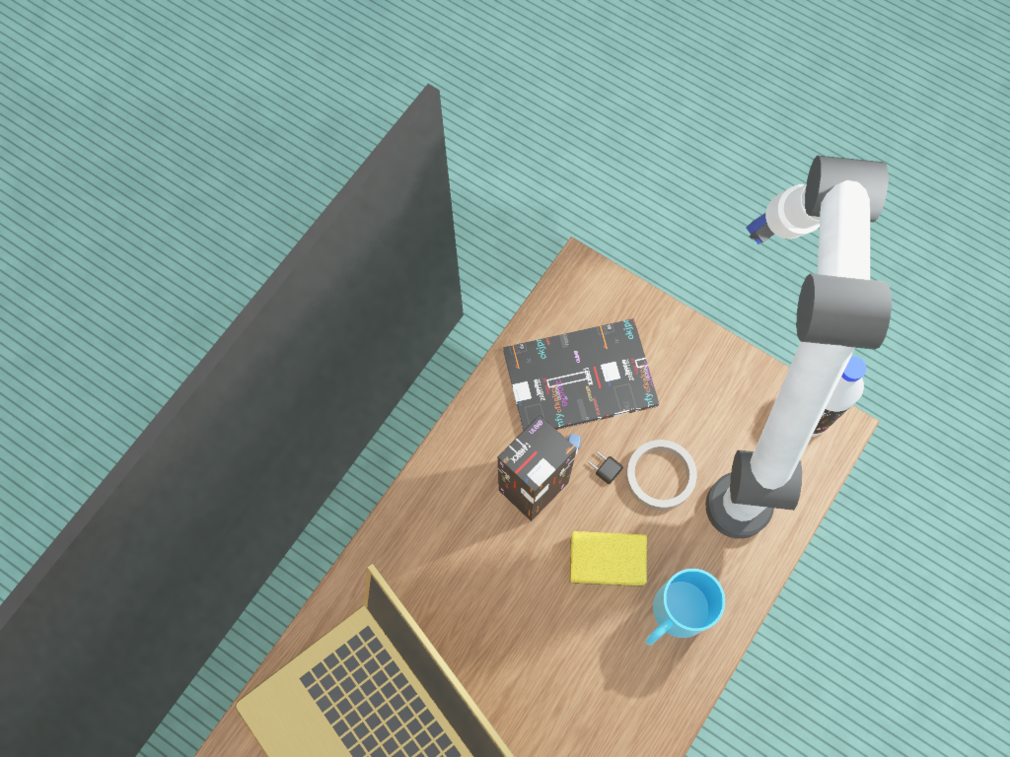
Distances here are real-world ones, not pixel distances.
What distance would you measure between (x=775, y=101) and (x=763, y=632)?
1221 millimetres

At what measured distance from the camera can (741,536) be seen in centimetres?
140.0

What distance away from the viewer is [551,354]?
149.2 cm

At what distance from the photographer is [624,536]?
138.8cm

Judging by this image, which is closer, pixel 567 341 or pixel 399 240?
pixel 567 341

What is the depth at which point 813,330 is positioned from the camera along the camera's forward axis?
994 millimetres

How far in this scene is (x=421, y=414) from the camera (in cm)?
217.0

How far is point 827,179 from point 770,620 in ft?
3.77

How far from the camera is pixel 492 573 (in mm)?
1405

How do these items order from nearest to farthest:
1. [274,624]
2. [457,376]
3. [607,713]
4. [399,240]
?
[607,713], [399,240], [274,624], [457,376]

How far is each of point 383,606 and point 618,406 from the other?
0.44 metres

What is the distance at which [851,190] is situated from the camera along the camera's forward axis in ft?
3.67

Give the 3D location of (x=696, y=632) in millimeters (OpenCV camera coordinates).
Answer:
(243, 321, 1304)

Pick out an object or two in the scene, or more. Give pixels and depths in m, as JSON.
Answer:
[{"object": "book", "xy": [581, 376], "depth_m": 1.481}, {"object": "box", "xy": [535, 467], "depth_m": 1.259}]

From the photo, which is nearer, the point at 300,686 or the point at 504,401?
the point at 300,686

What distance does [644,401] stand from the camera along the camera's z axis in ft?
4.82

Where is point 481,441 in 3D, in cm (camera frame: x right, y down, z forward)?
(-3.3, 8.9, 146.5)

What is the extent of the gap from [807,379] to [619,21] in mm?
1660
